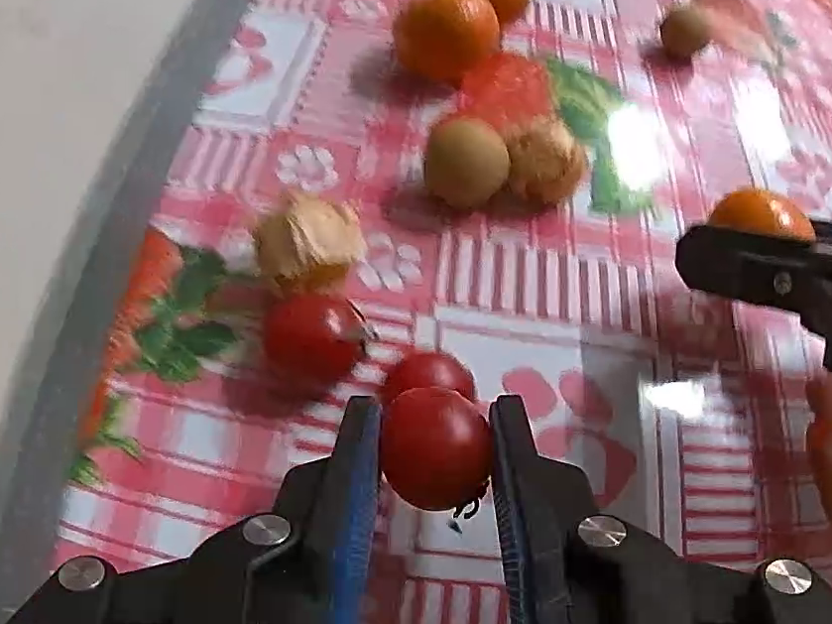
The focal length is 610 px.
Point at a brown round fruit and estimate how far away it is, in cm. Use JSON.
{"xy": [466, 154], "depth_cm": 17.4}
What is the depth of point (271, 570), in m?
0.072
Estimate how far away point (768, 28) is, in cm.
31.0
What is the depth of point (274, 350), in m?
0.138
